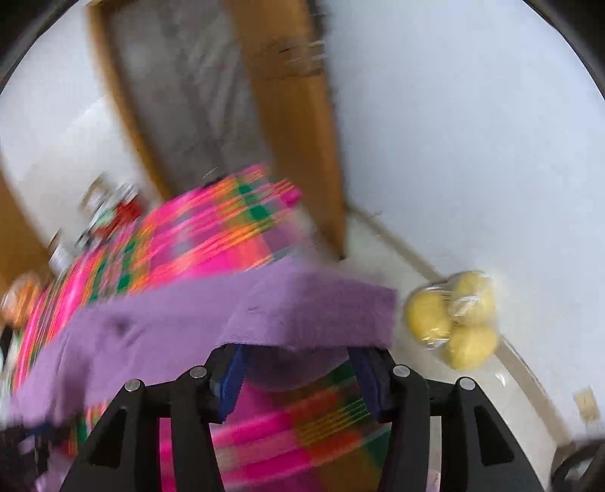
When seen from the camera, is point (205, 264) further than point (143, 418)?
Yes

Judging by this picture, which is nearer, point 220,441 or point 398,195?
point 220,441

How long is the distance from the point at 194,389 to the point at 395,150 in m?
0.91

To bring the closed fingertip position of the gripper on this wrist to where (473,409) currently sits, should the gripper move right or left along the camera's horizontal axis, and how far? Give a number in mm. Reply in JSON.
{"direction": "right", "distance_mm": 55}

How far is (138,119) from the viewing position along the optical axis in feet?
3.14

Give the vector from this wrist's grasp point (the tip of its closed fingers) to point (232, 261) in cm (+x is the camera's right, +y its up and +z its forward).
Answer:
(-6.8, 4.1, 9.3)

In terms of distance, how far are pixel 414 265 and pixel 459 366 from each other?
504mm

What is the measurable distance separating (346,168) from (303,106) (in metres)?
0.53

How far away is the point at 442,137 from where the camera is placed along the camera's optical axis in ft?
1.67

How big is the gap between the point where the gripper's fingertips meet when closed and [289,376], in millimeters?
29

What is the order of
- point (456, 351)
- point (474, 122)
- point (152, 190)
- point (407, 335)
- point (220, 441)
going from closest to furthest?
point (220, 441) → point (474, 122) → point (456, 351) → point (407, 335) → point (152, 190)

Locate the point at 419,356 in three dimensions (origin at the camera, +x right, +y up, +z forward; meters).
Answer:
(0.429, -0.327, 0.712)

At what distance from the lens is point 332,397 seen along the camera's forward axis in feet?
0.40

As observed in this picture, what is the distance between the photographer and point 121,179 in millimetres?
1013

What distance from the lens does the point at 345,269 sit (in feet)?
3.54

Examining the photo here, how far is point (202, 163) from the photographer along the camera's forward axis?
146.6 centimetres

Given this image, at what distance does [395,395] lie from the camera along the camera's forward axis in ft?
0.22

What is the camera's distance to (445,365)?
0.66 metres

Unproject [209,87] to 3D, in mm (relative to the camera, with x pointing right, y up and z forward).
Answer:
(-605, 1189, 1128)

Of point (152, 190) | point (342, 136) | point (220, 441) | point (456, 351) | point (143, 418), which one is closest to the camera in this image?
point (143, 418)

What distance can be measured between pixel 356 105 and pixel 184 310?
3.218 ft

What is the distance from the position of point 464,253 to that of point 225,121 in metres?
1.61

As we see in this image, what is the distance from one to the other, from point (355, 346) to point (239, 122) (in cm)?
173.5

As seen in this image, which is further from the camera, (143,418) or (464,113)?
(464,113)

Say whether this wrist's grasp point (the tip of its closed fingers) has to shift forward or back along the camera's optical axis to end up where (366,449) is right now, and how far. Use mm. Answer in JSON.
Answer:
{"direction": "back", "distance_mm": 34}

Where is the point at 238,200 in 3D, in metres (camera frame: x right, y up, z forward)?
(-0.085, 0.090, 0.303)

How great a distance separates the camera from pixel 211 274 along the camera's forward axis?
0.22m
